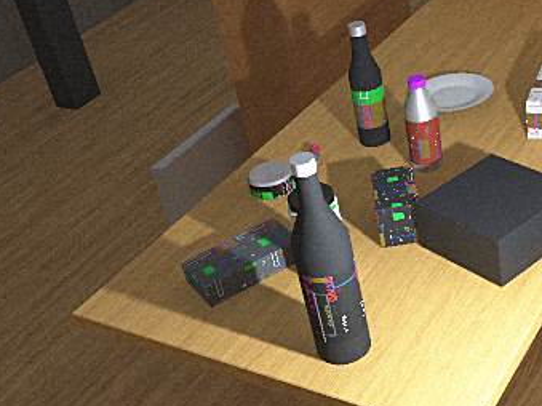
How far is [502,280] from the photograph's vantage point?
1.21 meters

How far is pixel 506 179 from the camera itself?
1.30 metres

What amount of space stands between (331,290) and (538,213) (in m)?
0.34

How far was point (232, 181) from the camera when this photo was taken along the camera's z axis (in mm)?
1642

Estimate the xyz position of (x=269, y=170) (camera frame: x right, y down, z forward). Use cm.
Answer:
(-0.2, -5.8, 157.6)

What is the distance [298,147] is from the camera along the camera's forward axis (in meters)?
1.70

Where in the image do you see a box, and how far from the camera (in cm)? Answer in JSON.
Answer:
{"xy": [395, 205], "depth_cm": 132.4}

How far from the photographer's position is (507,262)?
3.958 feet

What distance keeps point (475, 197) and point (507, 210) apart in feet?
0.20

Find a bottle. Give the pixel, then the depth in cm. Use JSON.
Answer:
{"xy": [366, 90], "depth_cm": 157.6}

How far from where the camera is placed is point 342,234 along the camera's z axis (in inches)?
42.27

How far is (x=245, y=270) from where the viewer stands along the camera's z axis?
1334 millimetres

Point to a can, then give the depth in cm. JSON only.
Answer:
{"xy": [271, 179], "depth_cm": 154.6}

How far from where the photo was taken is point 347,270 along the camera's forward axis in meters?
1.09

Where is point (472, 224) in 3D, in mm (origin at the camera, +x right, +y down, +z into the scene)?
(287, 31, 1223)
